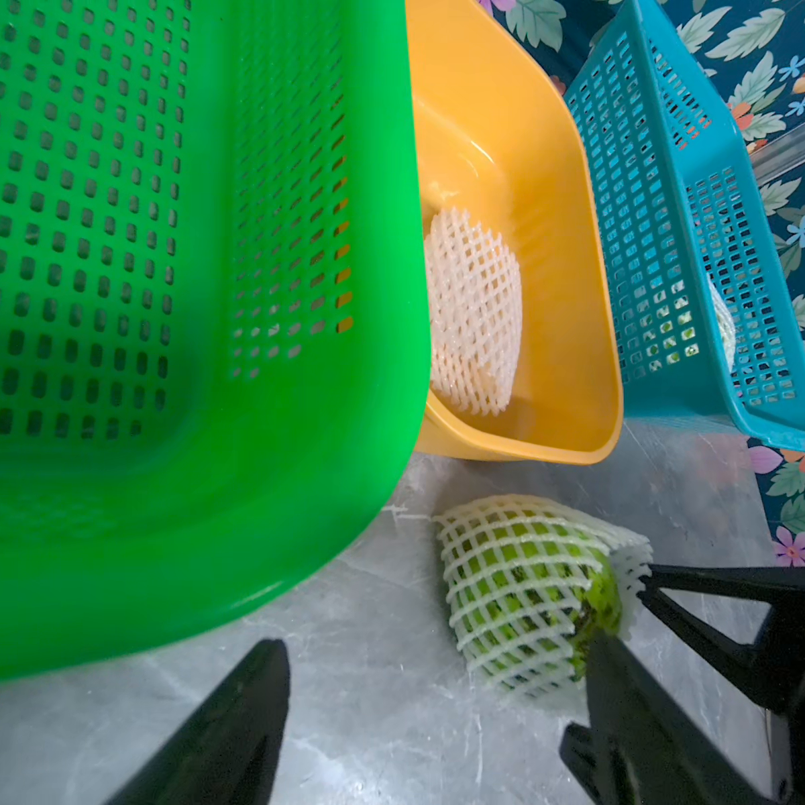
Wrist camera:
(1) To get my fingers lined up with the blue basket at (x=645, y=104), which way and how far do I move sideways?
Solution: right by 0.145 meters
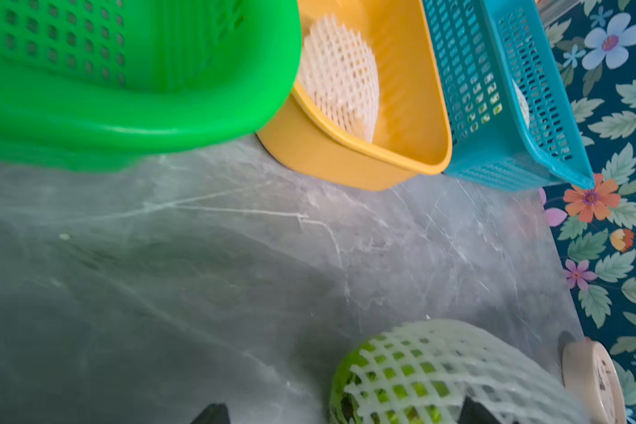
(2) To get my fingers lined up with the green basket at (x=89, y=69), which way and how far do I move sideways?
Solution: left by 0.133 meters
